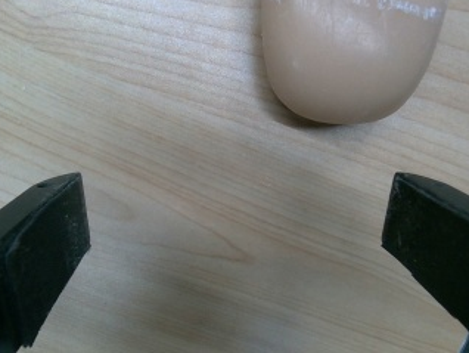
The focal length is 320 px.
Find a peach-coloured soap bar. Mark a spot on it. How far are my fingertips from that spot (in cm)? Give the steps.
Where the fingertips would meet: pixel (243, 194), depth ≈ 11.2 cm
Peach-coloured soap bar: pixel (348, 58), depth ≈ 9.6 cm
Ahead = object depth - fingertip depth = 9.6 - 11.2 = -1.6 cm
Right of the fingertips ≈ 3.1 cm
Down from the fingertips ≈ -4.2 cm
Straight-line distance = √(ahead² + right² + down²) = √((-1.6)² + 3.1² + (-4.2)²) = 5.5 cm
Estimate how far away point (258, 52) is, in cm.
11.9
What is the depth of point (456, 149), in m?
0.125
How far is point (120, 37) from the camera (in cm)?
11.8
